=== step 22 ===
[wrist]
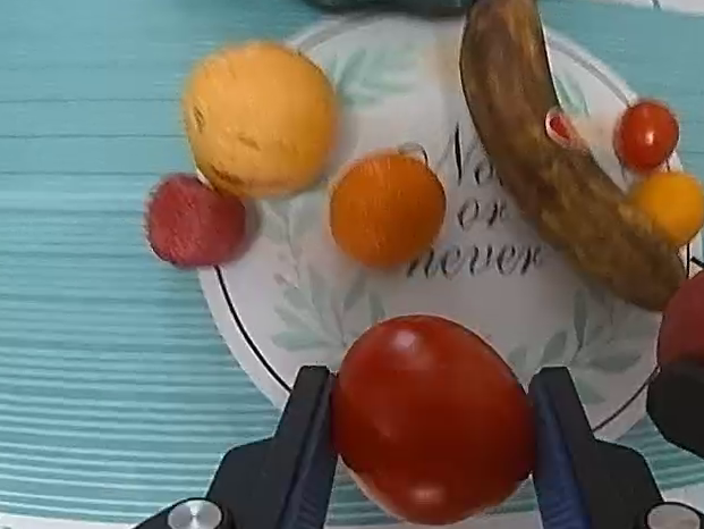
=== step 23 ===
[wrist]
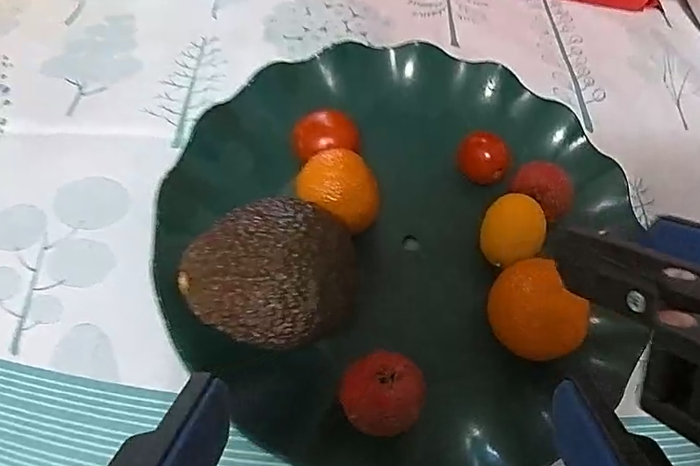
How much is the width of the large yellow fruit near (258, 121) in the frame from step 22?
It measures about 5.3 centimetres.
